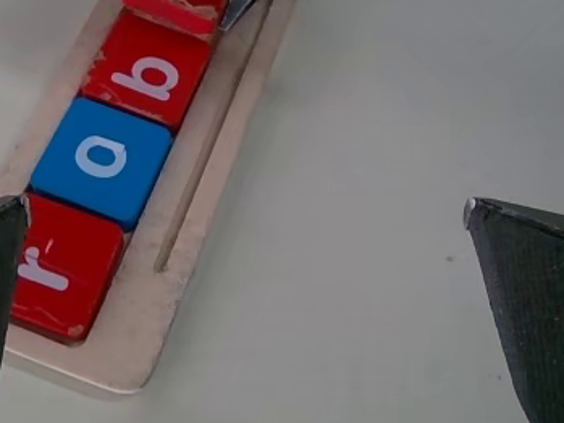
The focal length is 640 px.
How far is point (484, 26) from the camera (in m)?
0.215
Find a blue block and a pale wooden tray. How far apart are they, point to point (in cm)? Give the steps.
Blue block: at (102, 159), depth ≈ 18.0 cm
Pale wooden tray: at (117, 357), depth ≈ 16.1 cm
Gap across the image ≈ 5.1 cm
Depth gap = 18.0 - 16.1 = 1.9 cm
Total distance = √(gap across the image² + depth gap²) = √(5.1² + 1.9²) = 5.4 cm
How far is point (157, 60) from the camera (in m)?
0.194
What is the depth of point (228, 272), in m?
0.177
